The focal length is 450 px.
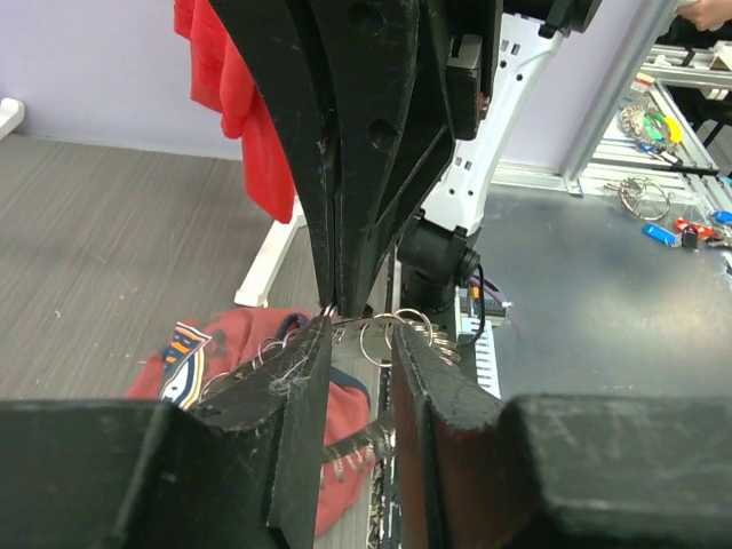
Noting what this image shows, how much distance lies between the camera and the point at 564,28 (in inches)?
14.24

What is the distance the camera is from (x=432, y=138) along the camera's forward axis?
155 millimetres

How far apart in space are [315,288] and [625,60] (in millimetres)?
529

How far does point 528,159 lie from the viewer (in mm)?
765

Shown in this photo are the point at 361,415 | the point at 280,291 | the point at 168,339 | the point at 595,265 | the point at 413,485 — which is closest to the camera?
the point at 413,485

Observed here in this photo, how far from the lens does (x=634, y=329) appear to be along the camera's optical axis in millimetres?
573

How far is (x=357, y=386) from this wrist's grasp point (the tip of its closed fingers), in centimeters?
32.5

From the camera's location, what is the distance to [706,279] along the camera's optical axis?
0.64m

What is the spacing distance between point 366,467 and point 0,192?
0.66m

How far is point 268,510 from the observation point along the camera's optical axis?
0.07m

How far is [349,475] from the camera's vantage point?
0.41m

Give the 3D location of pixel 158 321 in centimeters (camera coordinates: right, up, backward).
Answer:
(-25.0, -5.5, -53.6)

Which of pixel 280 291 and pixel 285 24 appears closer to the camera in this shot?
pixel 285 24

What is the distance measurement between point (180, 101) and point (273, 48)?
0.72 m

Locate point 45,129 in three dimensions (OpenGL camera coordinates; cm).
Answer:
(-58.1, 26.5, -80.0)

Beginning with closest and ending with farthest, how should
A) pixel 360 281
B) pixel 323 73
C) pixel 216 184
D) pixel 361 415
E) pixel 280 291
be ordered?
pixel 323 73
pixel 360 281
pixel 361 415
pixel 280 291
pixel 216 184

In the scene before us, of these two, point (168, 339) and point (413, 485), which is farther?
point (168, 339)

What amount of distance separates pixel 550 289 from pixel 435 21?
1.835ft

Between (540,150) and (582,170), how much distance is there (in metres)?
0.08

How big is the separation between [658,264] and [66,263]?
82.4 centimetres

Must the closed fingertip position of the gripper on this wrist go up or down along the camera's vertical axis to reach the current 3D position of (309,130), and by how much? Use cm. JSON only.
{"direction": "up", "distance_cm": 5.8}

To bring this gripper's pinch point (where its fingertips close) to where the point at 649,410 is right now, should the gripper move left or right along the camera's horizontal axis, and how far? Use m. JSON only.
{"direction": "right", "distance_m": 0.024}

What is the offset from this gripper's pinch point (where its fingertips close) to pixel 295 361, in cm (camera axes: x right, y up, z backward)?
(-1.4, -0.3, 4.7)

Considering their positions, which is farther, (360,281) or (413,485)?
(360,281)

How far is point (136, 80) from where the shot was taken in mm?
707

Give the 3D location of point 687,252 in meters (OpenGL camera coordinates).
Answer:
(0.489, 0.036, -0.673)

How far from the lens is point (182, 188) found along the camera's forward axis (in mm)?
688
